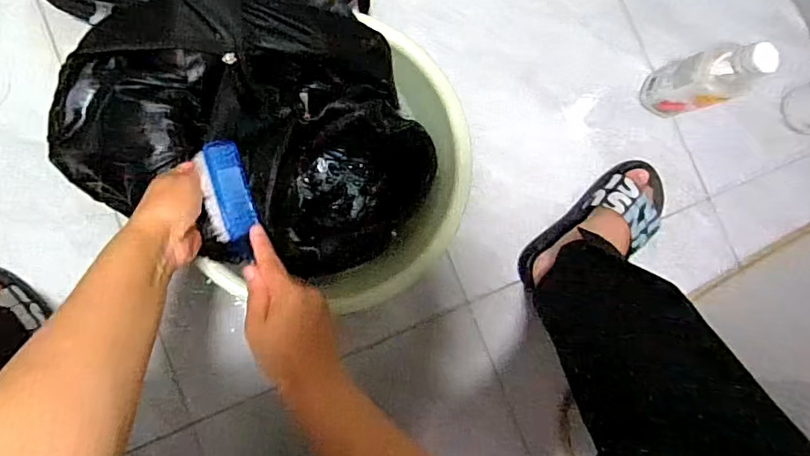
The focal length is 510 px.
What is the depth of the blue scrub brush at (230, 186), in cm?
50.3
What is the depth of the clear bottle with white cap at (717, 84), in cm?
68.3
